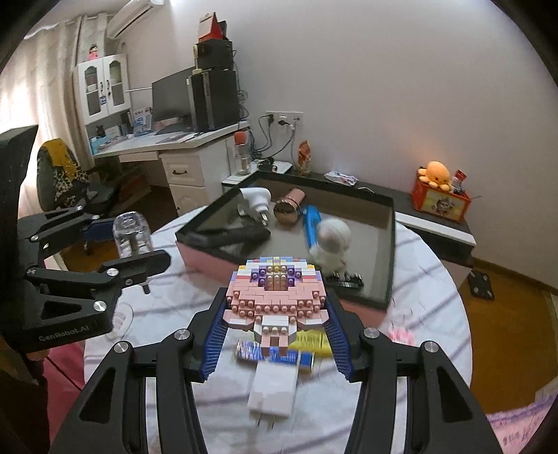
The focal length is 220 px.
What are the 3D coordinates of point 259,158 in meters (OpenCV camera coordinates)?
(-0.105, -0.559, 1.405)

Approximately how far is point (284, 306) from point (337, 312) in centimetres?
2.4

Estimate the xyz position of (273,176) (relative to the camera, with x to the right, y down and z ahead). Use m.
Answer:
(-0.003, -0.128, 0.423)

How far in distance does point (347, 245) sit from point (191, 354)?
8.71 inches

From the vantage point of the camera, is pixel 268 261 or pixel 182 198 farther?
pixel 182 198

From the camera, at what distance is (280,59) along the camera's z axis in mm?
954

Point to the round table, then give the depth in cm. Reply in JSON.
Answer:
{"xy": [436, 279], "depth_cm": 25.5}

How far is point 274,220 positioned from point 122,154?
1.49 metres

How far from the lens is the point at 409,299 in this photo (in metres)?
0.24

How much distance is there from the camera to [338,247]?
0.25 metres

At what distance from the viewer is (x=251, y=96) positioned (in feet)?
3.88

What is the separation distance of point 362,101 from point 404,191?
604mm

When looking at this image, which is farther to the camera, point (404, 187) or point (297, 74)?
point (404, 187)

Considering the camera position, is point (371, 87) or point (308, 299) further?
point (371, 87)

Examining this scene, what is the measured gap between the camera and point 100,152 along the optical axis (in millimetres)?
1367

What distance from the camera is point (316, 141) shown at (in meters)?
1.22

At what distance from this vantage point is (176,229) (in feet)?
1.24

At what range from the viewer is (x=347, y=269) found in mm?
279
